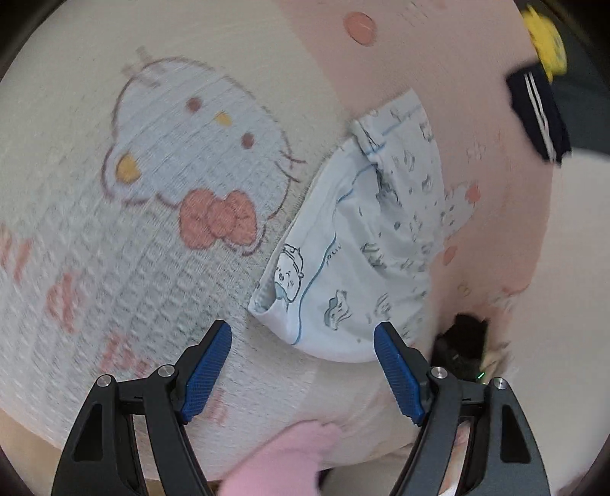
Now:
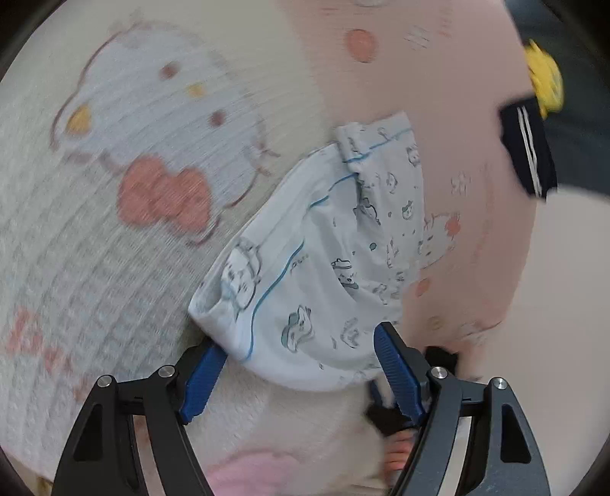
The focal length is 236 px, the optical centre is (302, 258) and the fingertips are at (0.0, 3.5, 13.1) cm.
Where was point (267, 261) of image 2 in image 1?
[308, 258]
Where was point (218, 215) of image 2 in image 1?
[264, 225]
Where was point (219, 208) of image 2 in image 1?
[263, 219]
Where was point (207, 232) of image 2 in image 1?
[257, 242]
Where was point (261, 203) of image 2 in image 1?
[297, 208]
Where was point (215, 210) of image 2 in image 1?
[260, 222]
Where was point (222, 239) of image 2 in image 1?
[270, 244]
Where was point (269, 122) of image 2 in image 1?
[291, 131]
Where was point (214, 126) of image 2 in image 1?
[246, 149]
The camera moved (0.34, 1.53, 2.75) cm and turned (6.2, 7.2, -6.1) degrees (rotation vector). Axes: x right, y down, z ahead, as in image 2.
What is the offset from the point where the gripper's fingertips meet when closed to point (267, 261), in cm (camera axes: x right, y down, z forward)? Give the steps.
Match in image 1: (308, 258)
Lens distortion: small
Without the rotation = (308, 258) rotated by (-6.2, -7.2, 6.1) degrees = (277, 283)
Parallax in y = 283 - 261 = 22 px
Pixels from centre = 283 - 258 = 25 px
Depth = (focal length * move down - pixels from centre * move ahead) / parallax = (236 * 1.53 - 25 * 2.75) / 22 = (361.08 - 68.75) / 22 = 292.33 / 22 = 13.3 cm
Right of the camera = (x - centre x) * depth / focal length = (267 - 302) * 13.3 / 236 = -2.0 cm
Down from the camera = (y - centre y) * depth / focal length = (261 - 258) * 13.3 / 236 = 0.2 cm
From the fingertips = (right, down, depth) - fingertips = (-2.0, 0.2, 13.3) - (0.0, 3.5, 13.1) = (-2.0, -3.3, 0.2) cm
If I closed now, would that point be between the fingertips? no
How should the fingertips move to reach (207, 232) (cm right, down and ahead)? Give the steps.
Match in image 1: (257, 242)
Lens distortion: small
Without the rotation = (257, 242) rotated by (-6.2, -7.2, 6.1) degrees = (226, 261)
Parallax in y = 261 - 232 = 29 px
Pixels from centre = 261 - 258 = 3 px
Depth = (focal length * move down - pixels from centre * move ahead) / parallax = (236 * 1.53 - 3 * 2.75) / 29 = (361.08 - 8.25) / 29 = 352.83 / 29 = 12.2 cm
Right of the camera: about -5.3 cm
Down from the camera: about -1.4 cm
From the fingertips = (right, down, depth) - fingertips = (-5.3, -1.4, 12.2) - (0.0, 3.5, 13.1) = (-5.3, -4.9, -0.9) cm
If I closed now, would that point be between the fingertips? no
